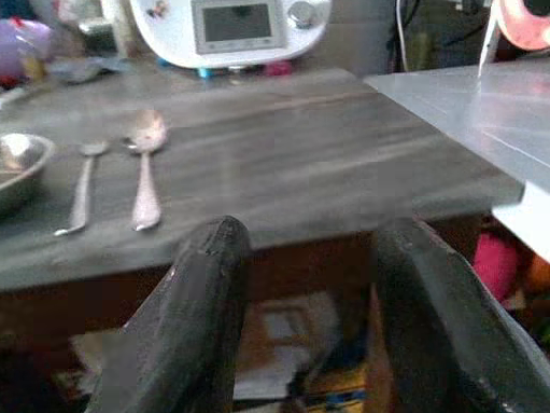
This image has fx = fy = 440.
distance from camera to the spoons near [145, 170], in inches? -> 14.0 in
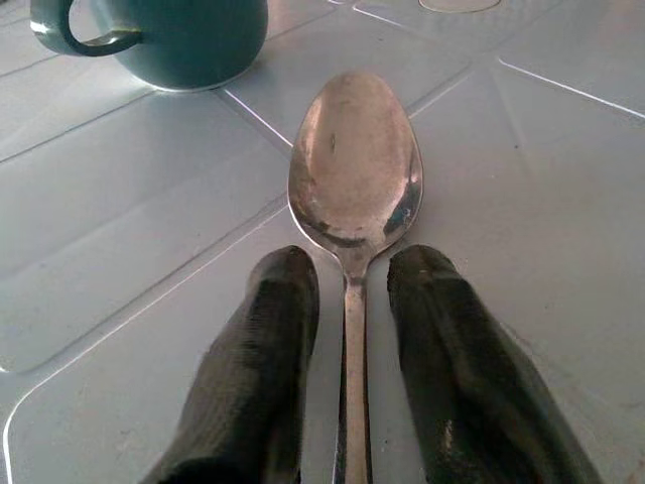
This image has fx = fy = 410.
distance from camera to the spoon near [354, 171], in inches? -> 5.0 in
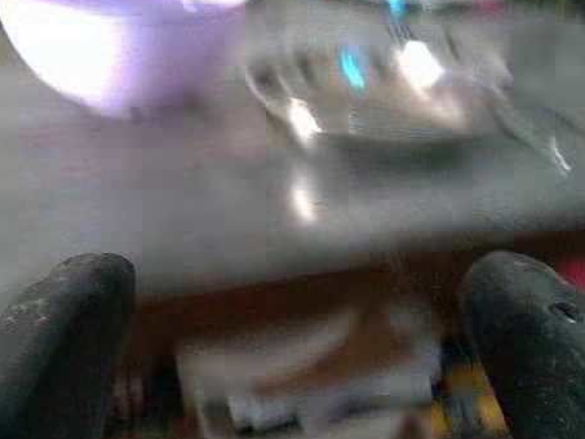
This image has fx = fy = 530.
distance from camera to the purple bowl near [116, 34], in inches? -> 8.9 in
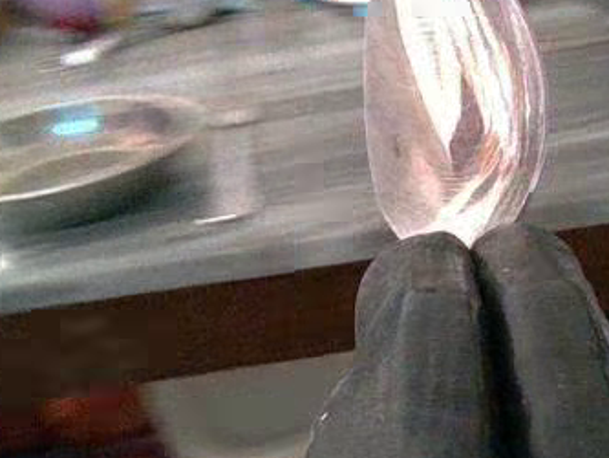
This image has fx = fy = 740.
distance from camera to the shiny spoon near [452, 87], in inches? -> 4.7 in
